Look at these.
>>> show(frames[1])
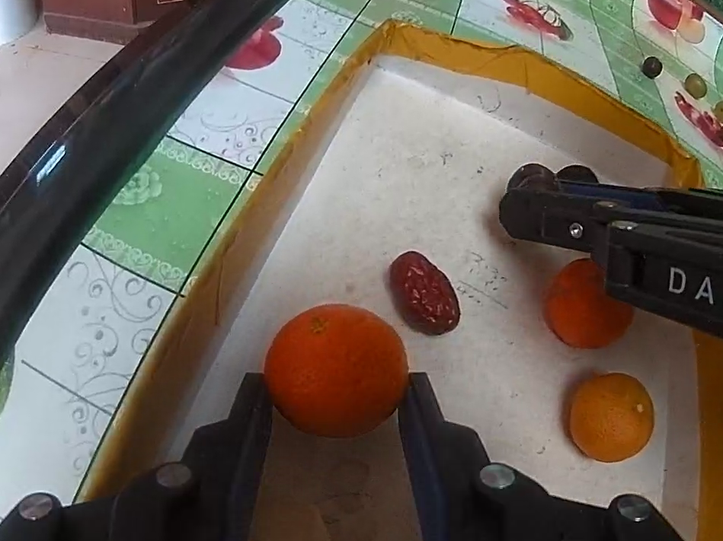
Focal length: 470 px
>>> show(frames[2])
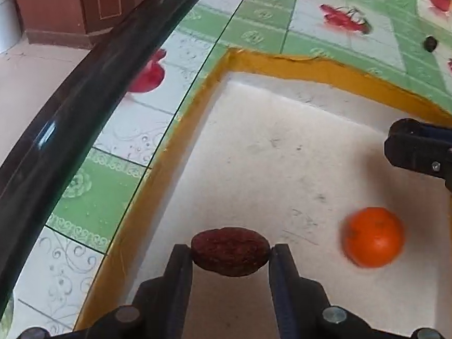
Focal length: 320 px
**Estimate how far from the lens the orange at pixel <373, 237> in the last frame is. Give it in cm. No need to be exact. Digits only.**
16

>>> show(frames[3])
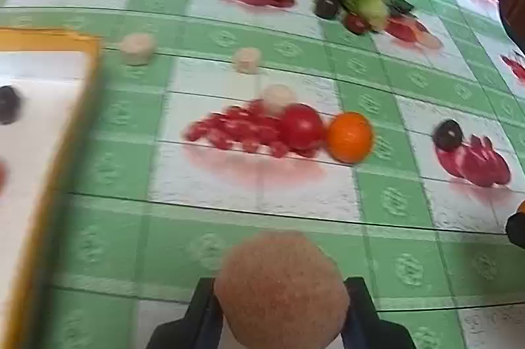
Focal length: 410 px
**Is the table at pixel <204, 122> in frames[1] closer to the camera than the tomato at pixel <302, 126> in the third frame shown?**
Yes

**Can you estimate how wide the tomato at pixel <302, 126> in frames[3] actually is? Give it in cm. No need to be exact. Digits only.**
3

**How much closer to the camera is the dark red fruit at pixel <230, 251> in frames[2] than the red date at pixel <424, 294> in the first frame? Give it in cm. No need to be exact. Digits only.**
3

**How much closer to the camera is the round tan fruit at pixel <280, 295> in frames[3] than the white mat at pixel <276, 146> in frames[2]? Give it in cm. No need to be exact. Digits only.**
11

